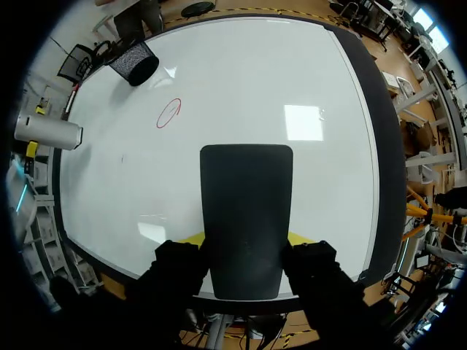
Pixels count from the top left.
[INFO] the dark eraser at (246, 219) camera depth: 82 millimetres
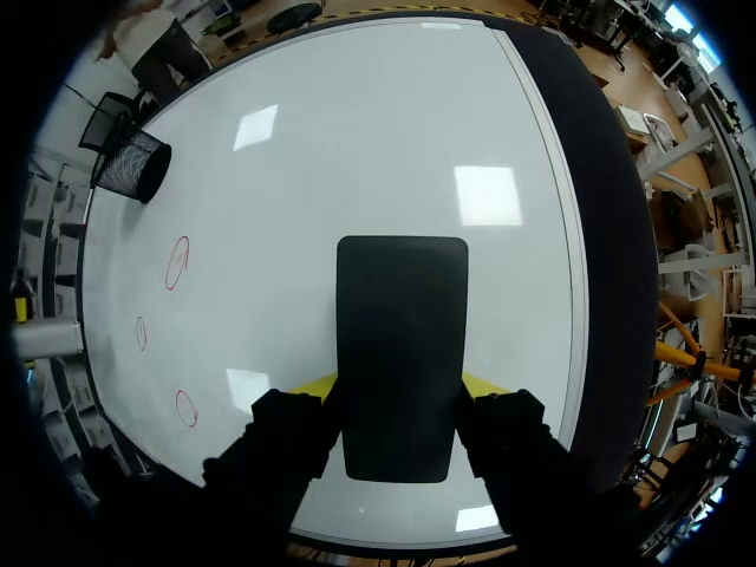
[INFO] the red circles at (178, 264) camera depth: 173 millimetres
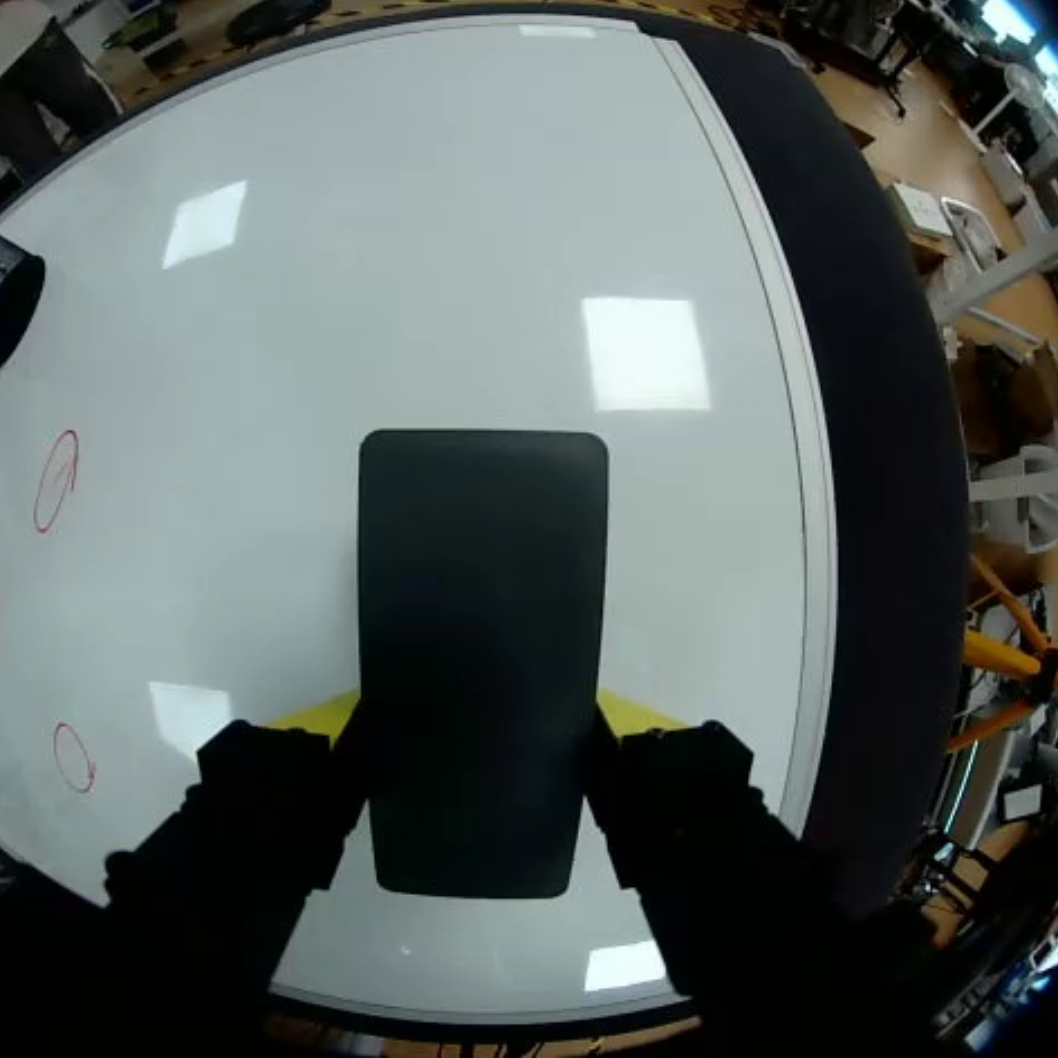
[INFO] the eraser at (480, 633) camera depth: 88 millimetres
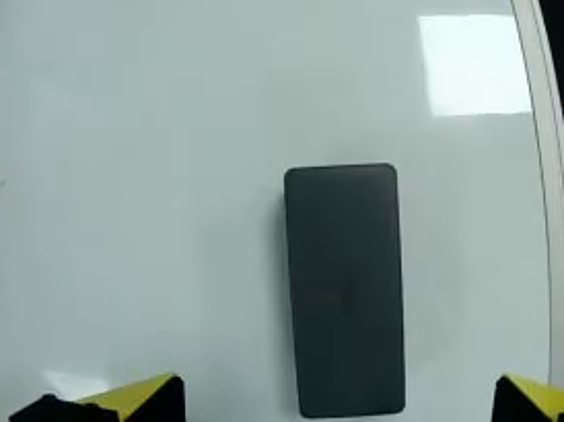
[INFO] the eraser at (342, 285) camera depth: 177 millimetres
